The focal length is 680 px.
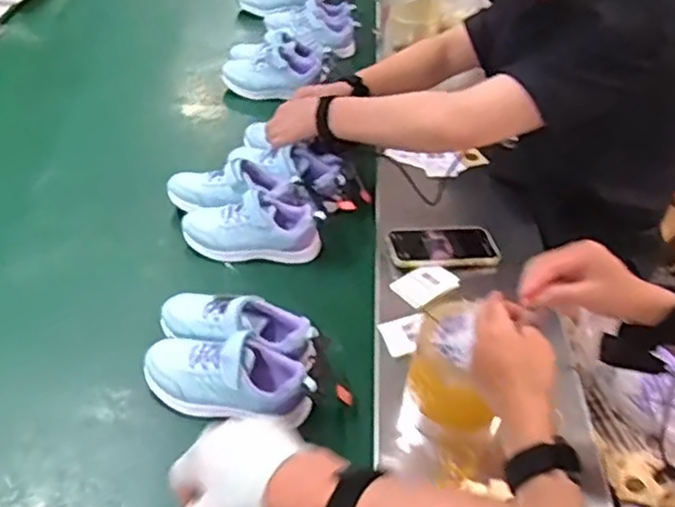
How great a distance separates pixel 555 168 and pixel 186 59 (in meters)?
0.92

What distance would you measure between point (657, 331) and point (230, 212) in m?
0.53

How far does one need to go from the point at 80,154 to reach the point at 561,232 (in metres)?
0.79

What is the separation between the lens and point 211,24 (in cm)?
168.4

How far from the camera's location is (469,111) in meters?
0.82

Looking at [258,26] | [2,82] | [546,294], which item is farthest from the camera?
[258,26]

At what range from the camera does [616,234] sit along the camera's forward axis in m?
1.02

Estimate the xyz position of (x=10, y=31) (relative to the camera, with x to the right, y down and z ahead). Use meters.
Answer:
(-0.611, -0.414, 1.270)

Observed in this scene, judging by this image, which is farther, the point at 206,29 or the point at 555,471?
the point at 206,29

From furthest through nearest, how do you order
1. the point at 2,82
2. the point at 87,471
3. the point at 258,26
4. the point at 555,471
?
the point at 258,26 → the point at 2,82 → the point at 87,471 → the point at 555,471

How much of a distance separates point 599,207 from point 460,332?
0.43 meters

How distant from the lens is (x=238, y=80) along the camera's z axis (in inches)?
46.39

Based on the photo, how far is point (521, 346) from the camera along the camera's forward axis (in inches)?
22.48

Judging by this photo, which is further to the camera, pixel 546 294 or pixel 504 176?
pixel 504 176

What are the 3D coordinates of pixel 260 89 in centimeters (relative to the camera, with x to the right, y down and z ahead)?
(-13.3, -28.4, 117.7)

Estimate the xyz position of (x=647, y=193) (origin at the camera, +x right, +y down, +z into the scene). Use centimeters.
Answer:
(43.8, -8.4, 96.1)

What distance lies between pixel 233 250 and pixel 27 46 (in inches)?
28.11

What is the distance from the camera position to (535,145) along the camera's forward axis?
3.112ft

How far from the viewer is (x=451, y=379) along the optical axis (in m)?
0.65

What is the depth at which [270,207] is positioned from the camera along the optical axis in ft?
2.98

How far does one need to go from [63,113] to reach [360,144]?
0.61m

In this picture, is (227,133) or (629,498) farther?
(227,133)

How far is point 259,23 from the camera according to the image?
4.450ft
